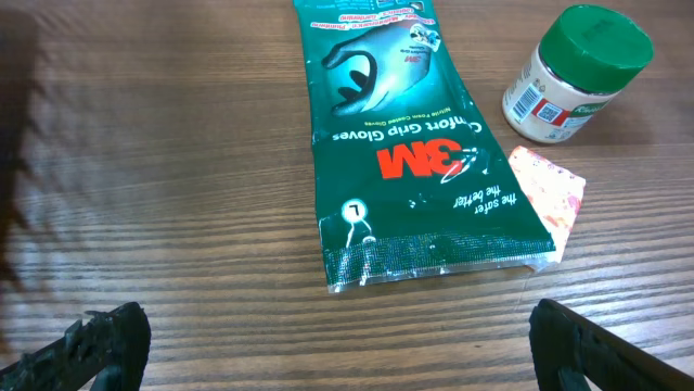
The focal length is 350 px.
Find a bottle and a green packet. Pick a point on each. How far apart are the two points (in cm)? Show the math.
Bottle: pixel (591, 54), depth ≈ 22.9 cm
Green packet: pixel (425, 213), depth ≈ 22.0 cm
Offset in the image plane ≈ 15.2 cm
Depth offset = 22.9 - 22.0 = 0.9 cm
Distance = √(offset in the image plane² + depth offset²) = √(15.2² + 0.9²) = 15.2 cm
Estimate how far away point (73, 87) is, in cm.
27.1
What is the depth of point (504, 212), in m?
0.22
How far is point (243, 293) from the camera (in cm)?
21.3
